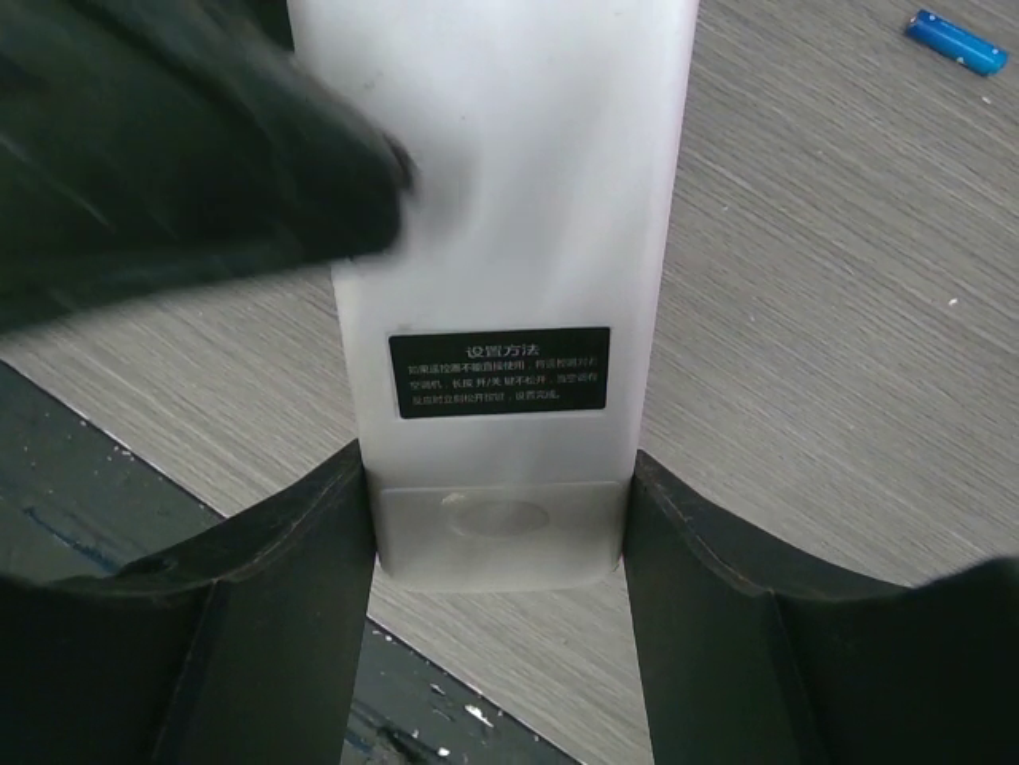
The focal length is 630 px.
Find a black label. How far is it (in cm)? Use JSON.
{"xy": [529, 370], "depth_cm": 10.6}
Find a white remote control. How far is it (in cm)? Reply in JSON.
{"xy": [497, 335], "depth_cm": 10.2}
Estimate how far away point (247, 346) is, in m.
0.315
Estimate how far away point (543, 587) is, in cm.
13.8
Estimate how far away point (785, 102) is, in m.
0.285
